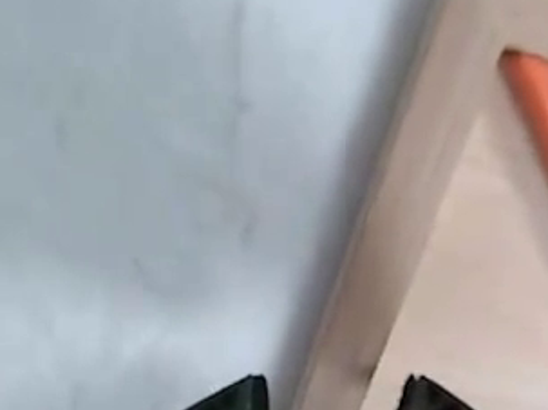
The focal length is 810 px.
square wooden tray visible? Yep.
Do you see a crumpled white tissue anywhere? Nope.
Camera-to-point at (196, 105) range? 0.125m.
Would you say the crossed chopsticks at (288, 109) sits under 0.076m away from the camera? I don't see the crossed chopsticks anywhere in the frame.
